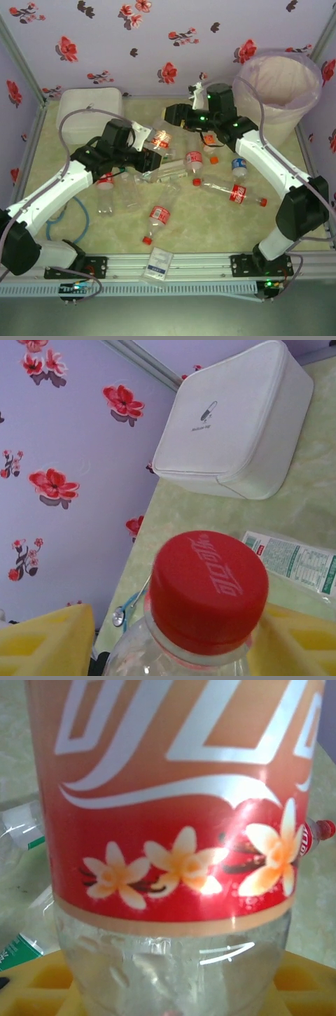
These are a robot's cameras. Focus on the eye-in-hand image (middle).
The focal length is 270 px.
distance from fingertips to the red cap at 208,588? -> 0.032 m
